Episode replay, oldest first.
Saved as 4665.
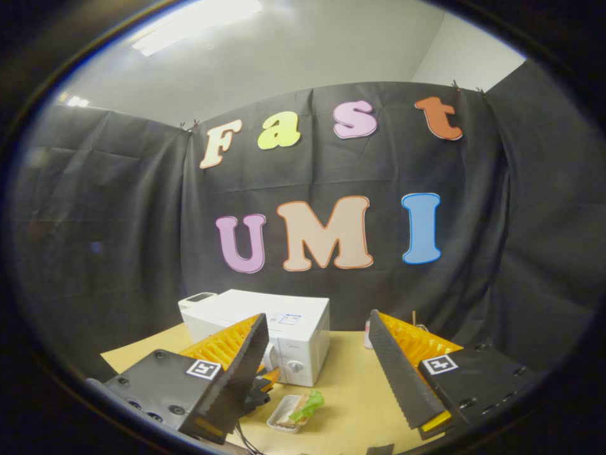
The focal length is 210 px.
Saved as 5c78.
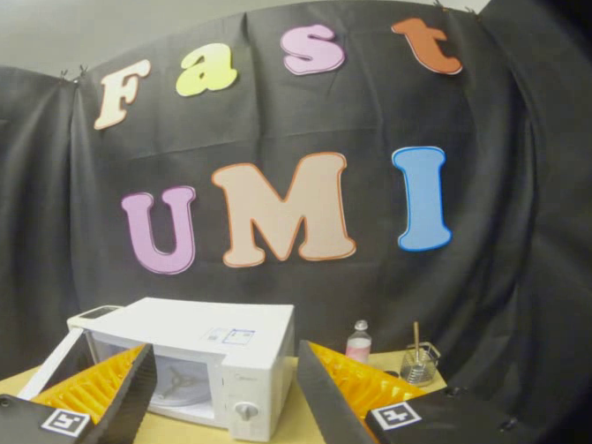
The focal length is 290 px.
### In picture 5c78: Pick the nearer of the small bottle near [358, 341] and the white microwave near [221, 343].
The white microwave.

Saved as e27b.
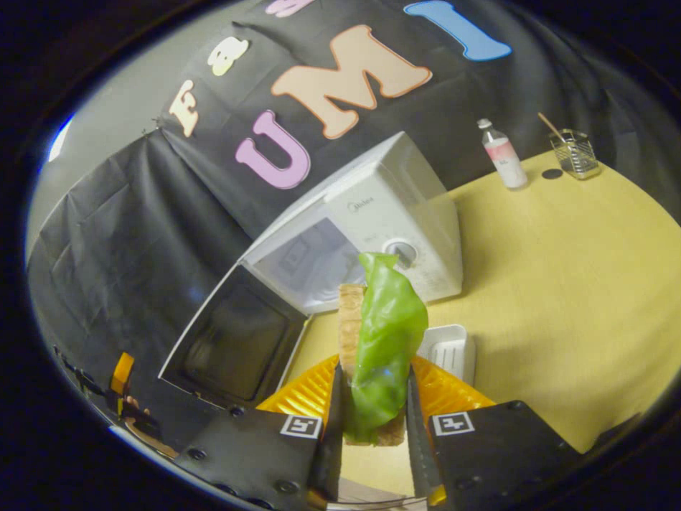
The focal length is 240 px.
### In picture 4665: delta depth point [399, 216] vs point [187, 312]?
About 6.5in.

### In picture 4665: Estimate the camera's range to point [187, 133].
About 42.0in.

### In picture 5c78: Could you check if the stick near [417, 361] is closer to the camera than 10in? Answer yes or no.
No.

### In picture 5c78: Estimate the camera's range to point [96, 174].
About 33.1in.

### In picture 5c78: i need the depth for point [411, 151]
About 27.5in.

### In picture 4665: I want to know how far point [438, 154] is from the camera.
About 24.7in.

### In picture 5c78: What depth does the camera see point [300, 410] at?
About 19.0in.

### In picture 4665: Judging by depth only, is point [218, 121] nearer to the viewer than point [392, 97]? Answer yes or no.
No.

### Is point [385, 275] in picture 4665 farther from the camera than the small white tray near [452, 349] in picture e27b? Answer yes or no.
Yes.

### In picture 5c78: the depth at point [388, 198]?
About 28.1in.

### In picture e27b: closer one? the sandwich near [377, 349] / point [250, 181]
The sandwich near [377, 349].

